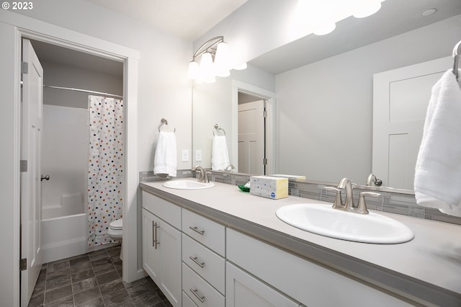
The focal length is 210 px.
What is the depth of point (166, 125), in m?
2.072
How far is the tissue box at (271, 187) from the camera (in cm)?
126.5
